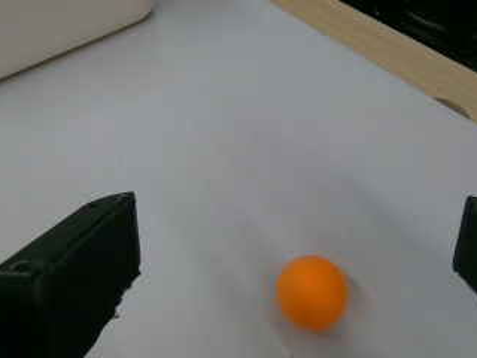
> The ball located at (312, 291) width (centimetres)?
4 centimetres
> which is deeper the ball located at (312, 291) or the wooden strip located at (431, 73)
the wooden strip
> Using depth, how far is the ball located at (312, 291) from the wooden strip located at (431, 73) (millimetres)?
296 millimetres
